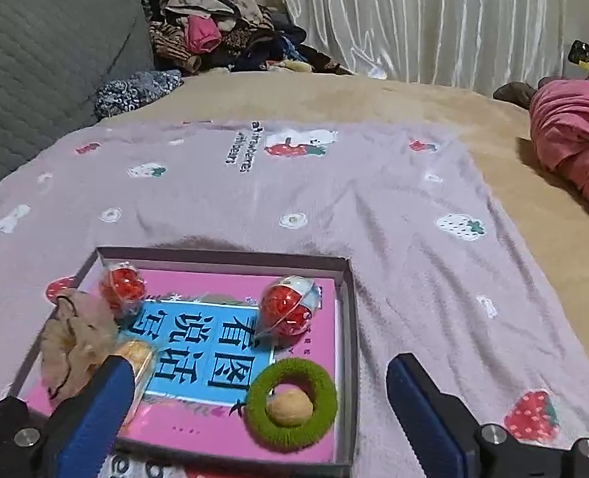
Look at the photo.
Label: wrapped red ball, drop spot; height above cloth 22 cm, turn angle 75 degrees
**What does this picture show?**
It shows a gripper's view of a dark-edged box holding several small objects on a pale strawberry-print cloth.

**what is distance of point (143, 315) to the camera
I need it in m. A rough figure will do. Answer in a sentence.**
It's 0.37 m away.

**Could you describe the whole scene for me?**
A shallow box with a pink and blue printed base sits on a pale cloth patterned with strawberries, and it holds two red wrapped balls, a fuzzy green ring with a round tan object inside, a clear-wrapped item and some crumpled beige fabric. Dark gripper parts reach in from the bottom of the view. Behind the cloth there is a tan surface with a pile of clothes and a shiny pale curtain.

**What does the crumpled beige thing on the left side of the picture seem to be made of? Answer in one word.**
Fabric

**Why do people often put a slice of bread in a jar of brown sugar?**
The bread's moisture helps keep the sugar soft and stops it from clumping.

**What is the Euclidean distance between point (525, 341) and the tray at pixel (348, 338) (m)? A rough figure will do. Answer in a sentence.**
The distance is about 0.20 m.

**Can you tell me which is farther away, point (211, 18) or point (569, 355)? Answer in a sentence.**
That's point (211, 18).

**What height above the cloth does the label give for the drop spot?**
The label gives a height of 22 cm above the cloth.

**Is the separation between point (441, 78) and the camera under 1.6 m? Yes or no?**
no

